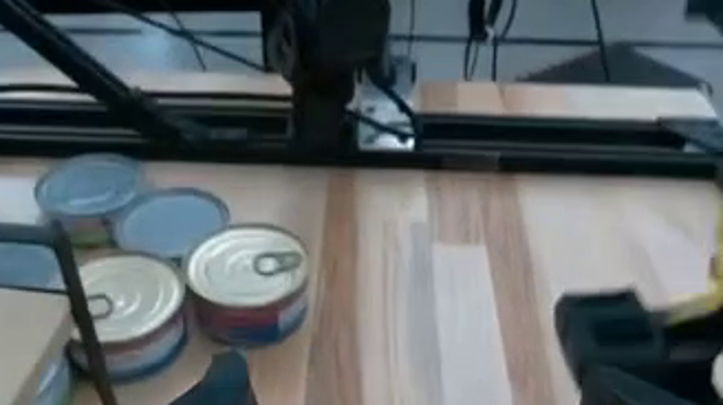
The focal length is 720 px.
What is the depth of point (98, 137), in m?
0.65
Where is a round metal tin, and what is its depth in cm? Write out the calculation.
Position in the image: (173, 219)
Edges: (113, 224), (228, 224)
Apparent size = 228 - 113 = 115 px
True size ~ 8.4 cm
Distance from the camera = focal length * true size / apparent size = 720 * 8.4 / 115 = 52.6 cm
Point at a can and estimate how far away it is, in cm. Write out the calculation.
Position in the image: (247, 267)
Edges: (188, 286), (307, 286)
Apparent size = 307 - 188 = 119 px
True size ~ 7.7 cm
Distance from the camera = focal length * true size / apparent size = 720 * 7.7 / 119 = 46.6 cm
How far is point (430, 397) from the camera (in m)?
0.46
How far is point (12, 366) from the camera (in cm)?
27.6
